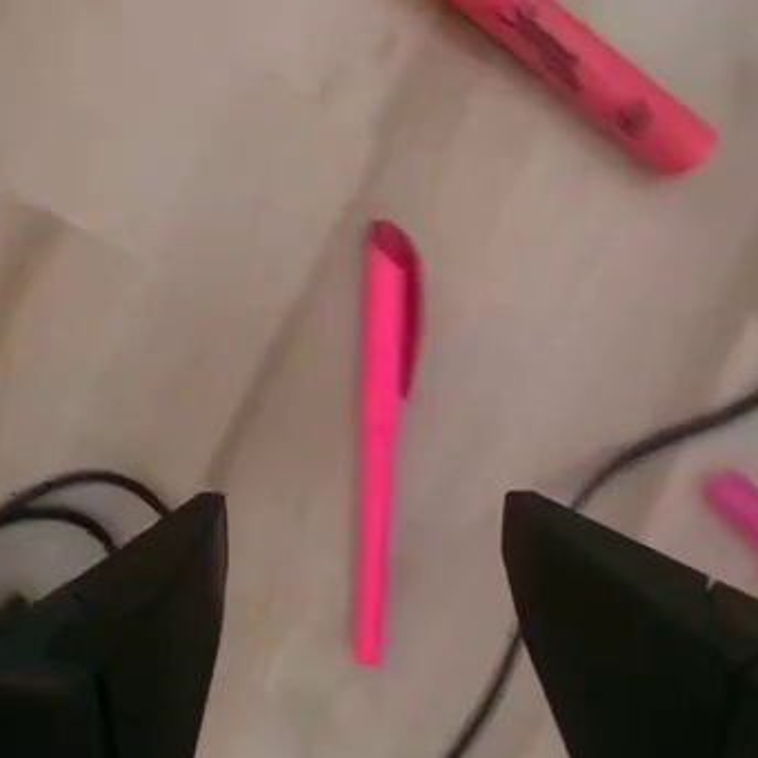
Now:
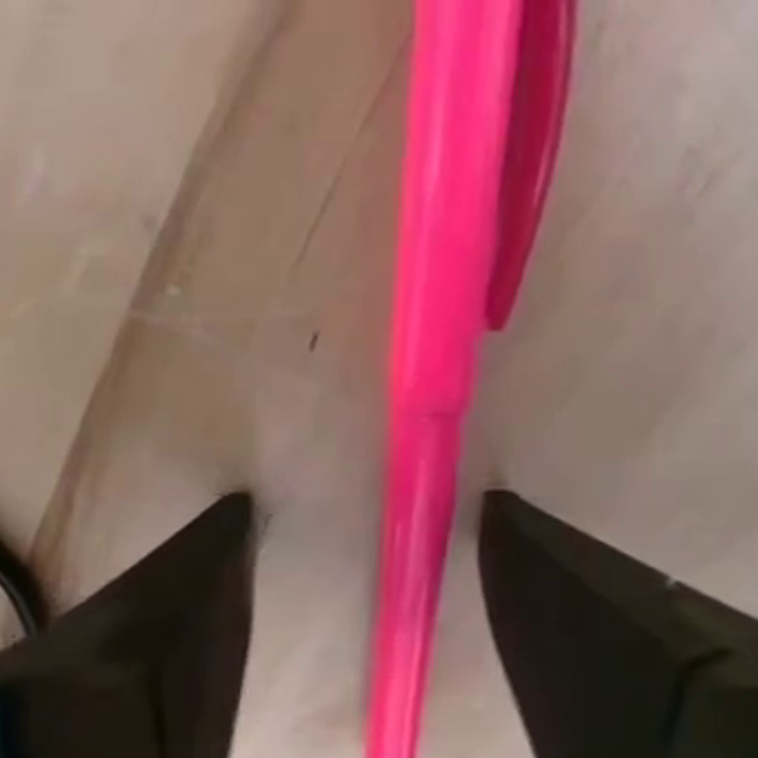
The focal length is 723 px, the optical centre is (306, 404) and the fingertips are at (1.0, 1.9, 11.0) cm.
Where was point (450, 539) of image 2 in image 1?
[392, 497]
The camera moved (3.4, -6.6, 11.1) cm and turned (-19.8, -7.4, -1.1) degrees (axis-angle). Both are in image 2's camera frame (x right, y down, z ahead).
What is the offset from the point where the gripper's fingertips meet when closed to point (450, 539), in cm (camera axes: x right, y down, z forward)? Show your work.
Same point in image 1: (392, 497)
Lens distortion: small
With the camera's turn undone = (392, 497) rotated by (19.8, 7.4, 1.1) degrees = (492, 246)
Shift in y = 246 − 539 = -293 px
Pixels from centre = 246 − 404 = -158 px
Depth = (focal length × move down − pixels from centre × move ahead) ÷ shift = (723 × (-6.6) − (-158) × 11.1) ÷ (-293) = (-4771.8 − (-1753.8)) ÷ (-293) = -3018 ÷ (-293) = 10.3 cm
Right of the camera = (x − centre x) × depth ÷ focal length = (450 − 306) × 10.3 ÷ 723 = 2.1 cm
Down from the camera = (y − centre y) × depth ÷ focal length = (539 − 404) × 10.3 ÷ 723 = 1.9 cm
From the fingertips = (right, down, depth) − fingertips = (2.1, 1.9, 10.3) − (1.0, 1.9, 11.0) = (1.1, 0.0, -0.7) cm
Between the fingers? yes
